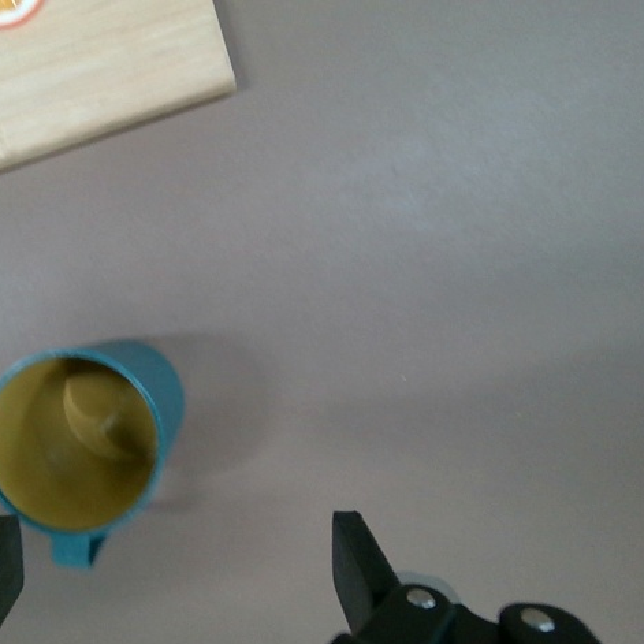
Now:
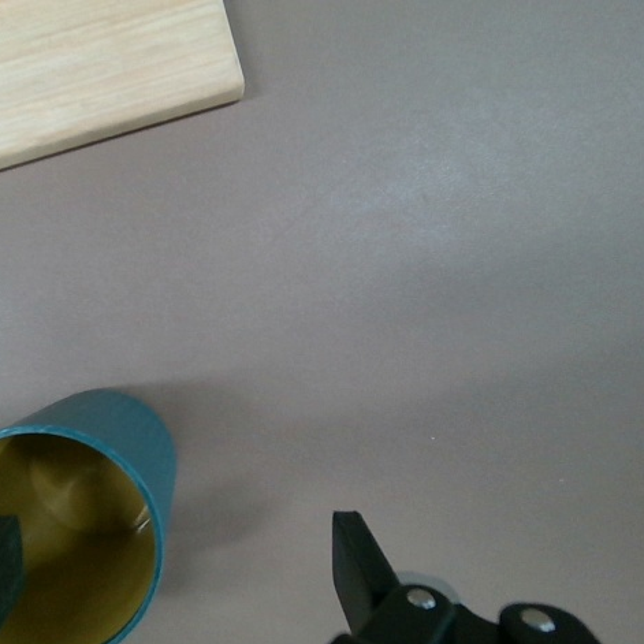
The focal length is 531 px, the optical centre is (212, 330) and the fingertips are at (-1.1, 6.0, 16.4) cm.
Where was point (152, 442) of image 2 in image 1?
[164, 384]
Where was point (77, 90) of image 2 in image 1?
[95, 90]
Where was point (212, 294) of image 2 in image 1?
[213, 259]
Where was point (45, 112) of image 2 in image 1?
[70, 109]
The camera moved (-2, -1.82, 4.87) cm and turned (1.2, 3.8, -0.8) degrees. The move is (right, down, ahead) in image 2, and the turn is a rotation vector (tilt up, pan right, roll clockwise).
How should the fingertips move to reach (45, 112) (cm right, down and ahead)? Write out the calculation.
Match in image 1: (70, 109)
Lens distortion: small
With the camera's turn undone = (70, 109) rotated by (-1.2, -3.8, 0.8) degrees = (36, 115)
Parallax in x = 36 - 45 = -9 px, too small to triangulate
Depth ≈ 24.2 cm
Right of the camera = (x - centre x) * depth / focal length = (45 - 212) * 24.2 / 531 = -7.6 cm
Down from the camera = (y - centre y) * depth / focal length = (112 - 330) * 24.2 / 531 = -9.9 cm
Offset = (right, down, depth) - fingertips = (-7.6, -9.9, 24.2) - (-1.1, 6.0, 16.4) = (-6.5, -15.9, 7.8) cm
Between the fingers? no
